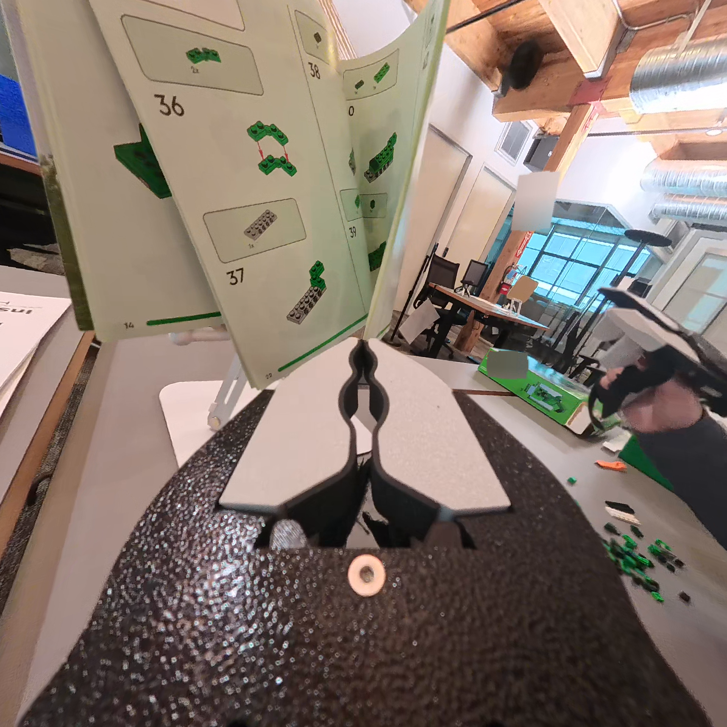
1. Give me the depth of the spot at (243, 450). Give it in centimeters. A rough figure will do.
It's 8 cm away.
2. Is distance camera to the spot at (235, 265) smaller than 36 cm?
Yes
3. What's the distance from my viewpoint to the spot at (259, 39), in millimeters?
I'd estimate 140 mm.
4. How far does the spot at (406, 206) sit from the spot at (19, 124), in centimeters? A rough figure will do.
It comes to 187 cm.
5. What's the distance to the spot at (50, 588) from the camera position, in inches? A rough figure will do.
Roughly 7 in from the viewpoint.
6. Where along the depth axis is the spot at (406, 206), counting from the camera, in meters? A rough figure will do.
The camera is 0.14 m from the spot at (406, 206).
